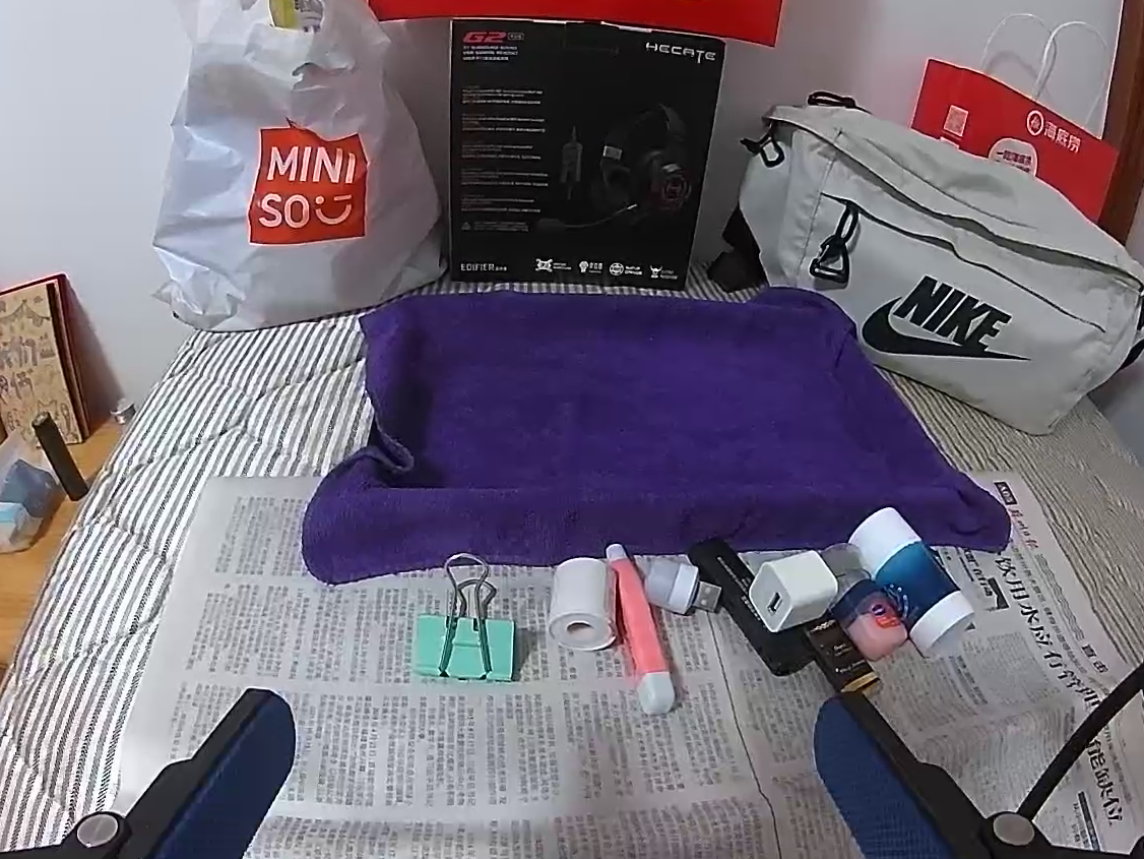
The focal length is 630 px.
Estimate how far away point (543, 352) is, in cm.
42.7
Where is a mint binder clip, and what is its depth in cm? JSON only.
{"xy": [466, 640], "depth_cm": 25.6}
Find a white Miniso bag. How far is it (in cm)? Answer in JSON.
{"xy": [292, 158], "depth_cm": 35.0}
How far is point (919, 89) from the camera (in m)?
0.445
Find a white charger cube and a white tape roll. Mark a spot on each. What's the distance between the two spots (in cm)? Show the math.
White charger cube: at (791, 590), depth ≈ 25.3 cm
White tape roll: at (581, 605), depth ≈ 25.8 cm
Offset across the image ≈ 9.0 cm
Depth offset = 25.8 - 25.3 = 0.5 cm
Straight-line distance = √(offset across the image² + depth offset²) = √(9.0² + 0.5²) = 9.0 cm
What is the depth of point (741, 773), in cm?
22.9
